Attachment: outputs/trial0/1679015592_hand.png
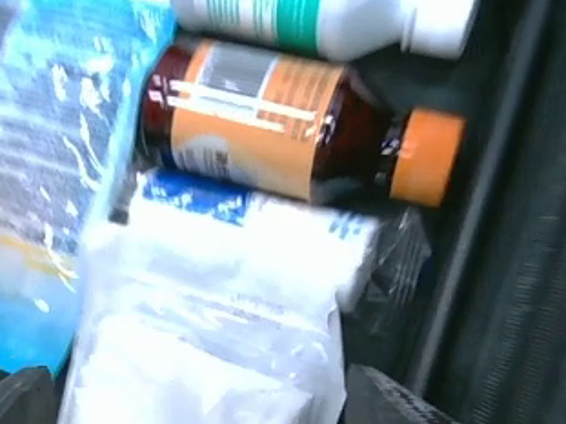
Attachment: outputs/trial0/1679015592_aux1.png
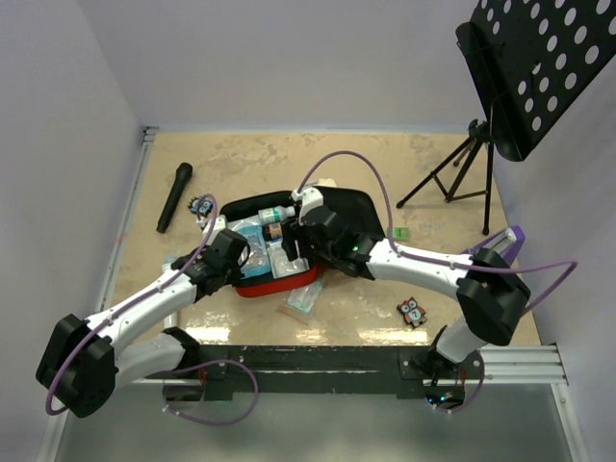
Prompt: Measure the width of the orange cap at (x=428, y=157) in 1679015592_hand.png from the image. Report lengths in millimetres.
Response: 16 millimetres

